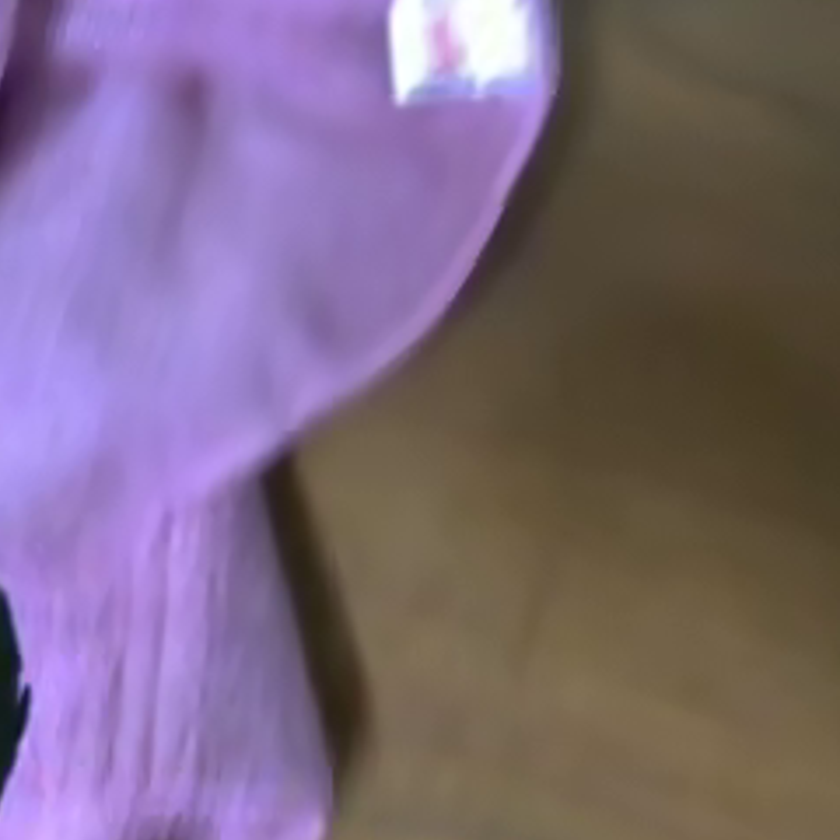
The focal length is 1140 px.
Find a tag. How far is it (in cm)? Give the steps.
Location: (463, 33)
Endpoints: (390, 43), (540, 31)
Size in the image = sqrt((540 - 390)^2 + (43 - 31)^2) = 150 px
Real size ≈ 3.6 cm
Depth = focal length * real size / size in the image = 1140 * 3.6 / 150 = 27.4 cm
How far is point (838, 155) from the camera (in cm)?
28.1
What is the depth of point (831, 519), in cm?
25.4
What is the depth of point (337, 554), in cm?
23.2
